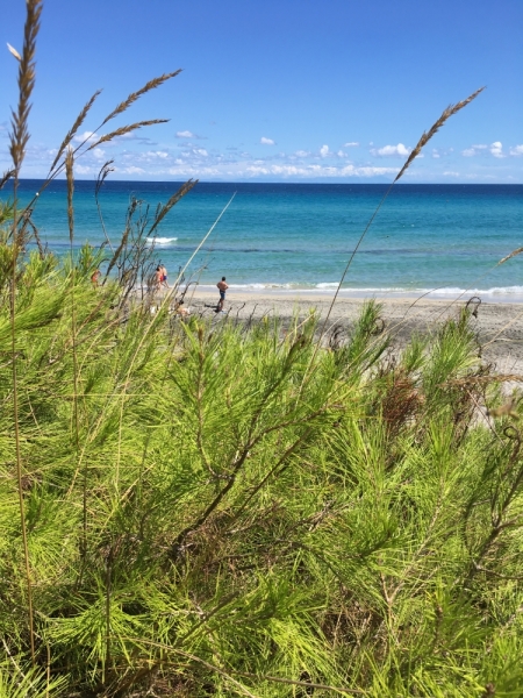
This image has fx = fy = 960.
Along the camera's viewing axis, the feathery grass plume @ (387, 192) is 7.0 ft out.
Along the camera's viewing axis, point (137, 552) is 6.4 ft out.
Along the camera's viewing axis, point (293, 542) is 6.5 ft out.
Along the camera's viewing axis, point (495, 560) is 6.7 ft out.
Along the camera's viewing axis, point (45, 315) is 7.1 ft out.
